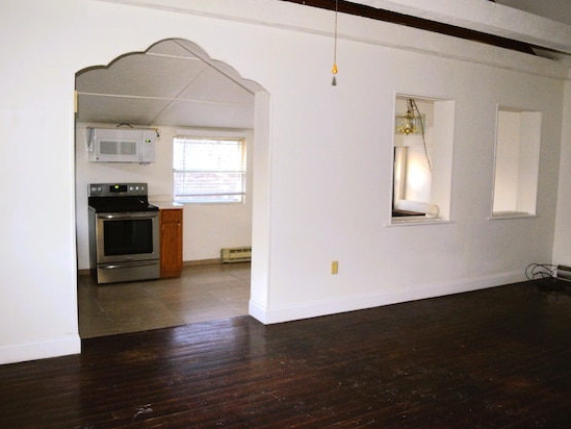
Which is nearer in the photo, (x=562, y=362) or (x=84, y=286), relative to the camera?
(x=562, y=362)

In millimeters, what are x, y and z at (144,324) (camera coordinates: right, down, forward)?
(-1179, 915, 4289)

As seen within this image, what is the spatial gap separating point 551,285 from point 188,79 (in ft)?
15.1

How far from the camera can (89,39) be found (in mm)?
3456

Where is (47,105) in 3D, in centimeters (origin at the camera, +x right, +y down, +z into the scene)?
(-156, -71, 338)

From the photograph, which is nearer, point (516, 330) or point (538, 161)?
point (516, 330)

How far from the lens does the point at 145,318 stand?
14.6 ft

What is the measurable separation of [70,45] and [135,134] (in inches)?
102

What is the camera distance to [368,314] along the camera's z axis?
4.66 meters

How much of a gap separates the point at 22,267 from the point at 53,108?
1.06 metres

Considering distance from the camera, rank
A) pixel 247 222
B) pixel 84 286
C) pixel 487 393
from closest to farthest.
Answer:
pixel 487 393 < pixel 84 286 < pixel 247 222

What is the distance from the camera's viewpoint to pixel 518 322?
15.0 ft

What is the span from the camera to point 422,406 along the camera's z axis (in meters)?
2.96

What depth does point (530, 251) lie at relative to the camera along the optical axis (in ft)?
20.1

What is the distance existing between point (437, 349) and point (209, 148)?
13.7ft

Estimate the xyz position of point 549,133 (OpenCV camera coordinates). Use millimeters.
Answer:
(3173, -968, 6081)

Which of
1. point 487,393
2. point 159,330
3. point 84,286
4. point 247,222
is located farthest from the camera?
point 247,222

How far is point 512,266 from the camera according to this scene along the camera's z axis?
5970mm

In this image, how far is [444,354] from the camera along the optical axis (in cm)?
377

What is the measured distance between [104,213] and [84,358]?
2.33m

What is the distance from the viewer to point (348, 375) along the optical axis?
3.36 m

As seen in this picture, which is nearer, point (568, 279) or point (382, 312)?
point (382, 312)

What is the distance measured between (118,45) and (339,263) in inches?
100
